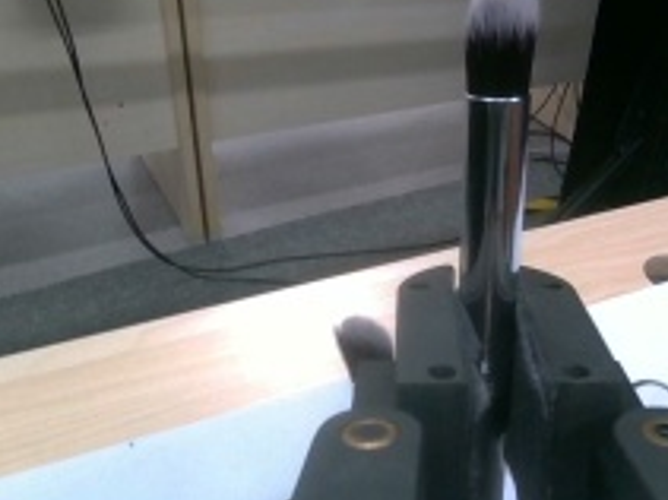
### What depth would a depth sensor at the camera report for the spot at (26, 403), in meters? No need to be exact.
0.3

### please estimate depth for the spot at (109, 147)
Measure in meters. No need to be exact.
1.4

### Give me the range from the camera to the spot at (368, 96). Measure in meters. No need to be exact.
1.6

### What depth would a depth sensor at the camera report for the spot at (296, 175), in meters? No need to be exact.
1.8

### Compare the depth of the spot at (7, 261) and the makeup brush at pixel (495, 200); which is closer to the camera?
makeup brush at pixel (495, 200)

